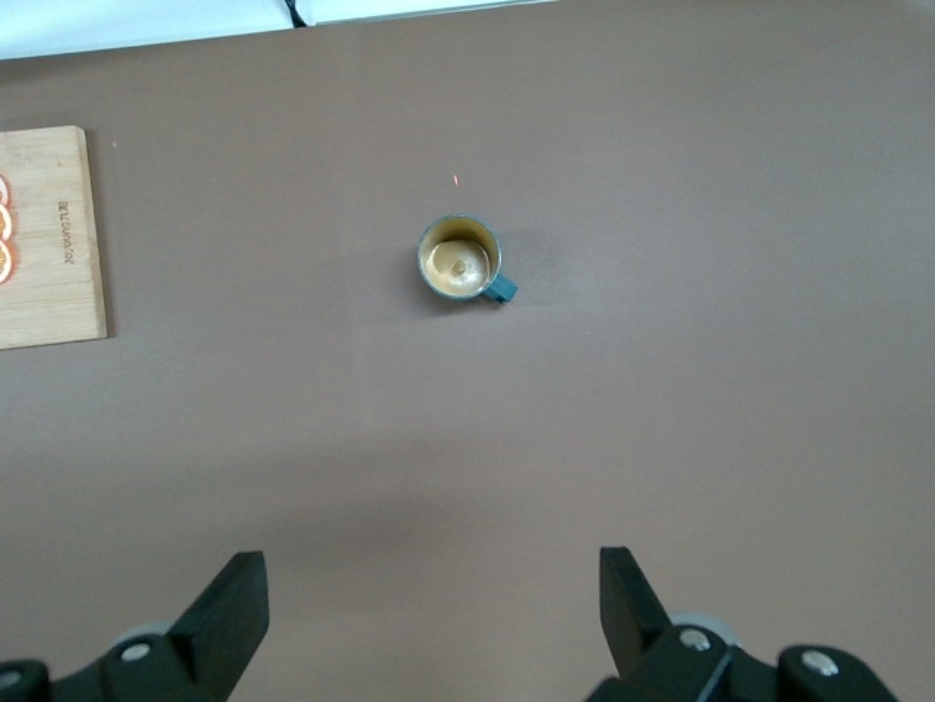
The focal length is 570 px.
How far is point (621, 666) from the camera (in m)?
0.132
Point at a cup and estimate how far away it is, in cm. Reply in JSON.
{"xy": [459, 249], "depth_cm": 64.0}
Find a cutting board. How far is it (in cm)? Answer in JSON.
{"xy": [50, 263], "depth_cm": 61.8}
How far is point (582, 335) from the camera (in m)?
0.648
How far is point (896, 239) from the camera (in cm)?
64.8
